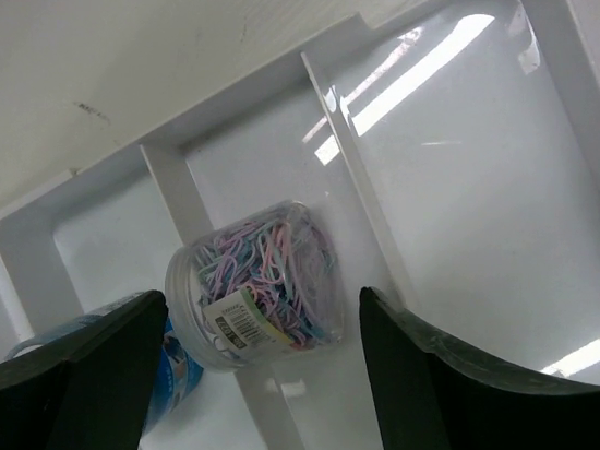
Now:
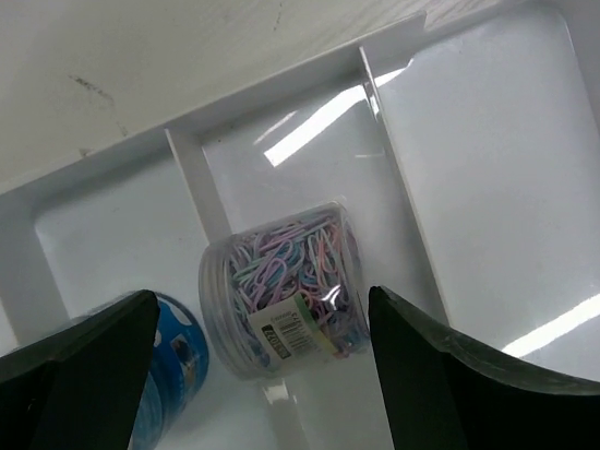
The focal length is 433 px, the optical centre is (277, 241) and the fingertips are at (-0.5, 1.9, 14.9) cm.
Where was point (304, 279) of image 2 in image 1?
[255, 274]
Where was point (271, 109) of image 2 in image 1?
[244, 116]
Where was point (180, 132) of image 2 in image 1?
[158, 146]
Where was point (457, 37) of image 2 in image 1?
[414, 28]
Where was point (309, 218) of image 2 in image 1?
[261, 217]
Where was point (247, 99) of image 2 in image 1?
[211, 112]
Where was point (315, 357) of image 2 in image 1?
[271, 348]
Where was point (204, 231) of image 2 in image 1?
[179, 234]
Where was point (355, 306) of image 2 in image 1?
[302, 299]
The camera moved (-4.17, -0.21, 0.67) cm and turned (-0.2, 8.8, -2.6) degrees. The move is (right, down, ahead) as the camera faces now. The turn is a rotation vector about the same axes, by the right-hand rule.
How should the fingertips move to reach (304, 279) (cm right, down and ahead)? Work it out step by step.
In image 1: (255, 274)
Lens distortion: small
Without the rotation = (255, 274) rotated by (0.2, -8.8, 2.6) degrees = (186, 271)
Shift in x = 186 - 304 = -118 px
Pixels from centre = 186 - 277 = -91 px
Depth = (focal length * move right - pixels from centre * move ahead) / shift = (433 * (-4.17) - (-91) * 0.67) / (-118) = (-1805.61 - (-60.97)) / (-118) = -1744.64 / (-118) = 14.8 cm
Right of the camera = (x - centre x) * depth / focal length = (304 - 277) * 14.8 / 433 = 0.9 cm
Down from the camera = (y - centre y) * depth / focal length = (279 - 241) * 14.8 / 433 = 1.3 cm
Offset = (right, down, depth) - fingertips = (0.9, 1.3, 14.8) - (-0.5, 1.9, 14.9) = (1.4, -0.6, -0.1) cm
Would closing now pinch that exact spot? yes
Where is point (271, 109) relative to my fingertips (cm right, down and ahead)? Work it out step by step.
In image 1: (244, 116)
Lens distortion: small
Without the rotation = (244, 116) rotated by (0.2, -8.8, 2.6) degrees = (182, 109)
Shift in x = 182 - 271 = -89 px
Pixels from centre = 182 - 277 = -95 px
Depth = (focal length * move right - pixels from centre * move ahead) / shift = (433 * (-4.17) - (-95) * 0.67) / (-89) = (-1805.61 - (-63.65)) / (-89) = -1741.96 / (-89) = 19.6 cm
Right of the camera = (x - centre x) * depth / focal length = (271 - 277) * 19.6 / 433 = -0.3 cm
Down from the camera = (y - centre y) * depth / focal length = (109 - 241) * 19.6 / 433 = -6.0 cm
Offset = (right, down, depth) - fingertips = (-0.3, -6.0, 19.6) - (-0.5, 1.9, 14.9) = (0.2, -7.9, 4.7) cm
Would closing now pinch that exact spot? no
